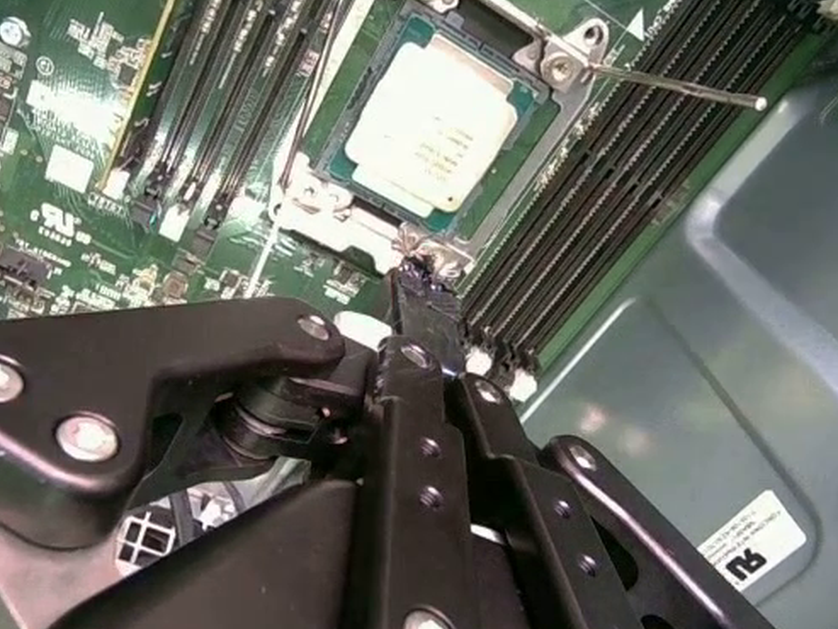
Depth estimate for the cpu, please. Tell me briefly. Roughly 20 cm.
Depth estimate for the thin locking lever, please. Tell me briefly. Roughly 14 cm.
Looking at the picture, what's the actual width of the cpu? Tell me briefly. Best guess: 4 cm.
